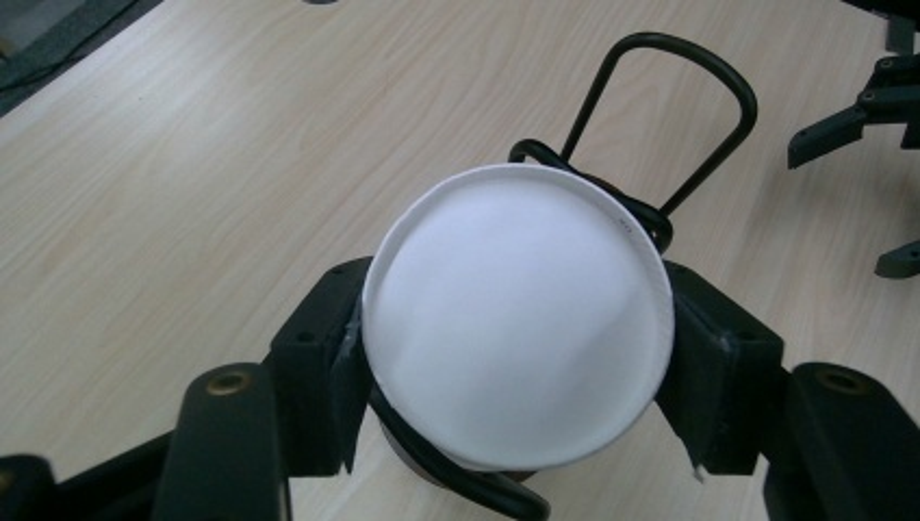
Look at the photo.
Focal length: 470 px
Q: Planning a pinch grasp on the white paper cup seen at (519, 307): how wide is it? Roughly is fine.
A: 5 cm
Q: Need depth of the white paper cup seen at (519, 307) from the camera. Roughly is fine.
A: 8 cm
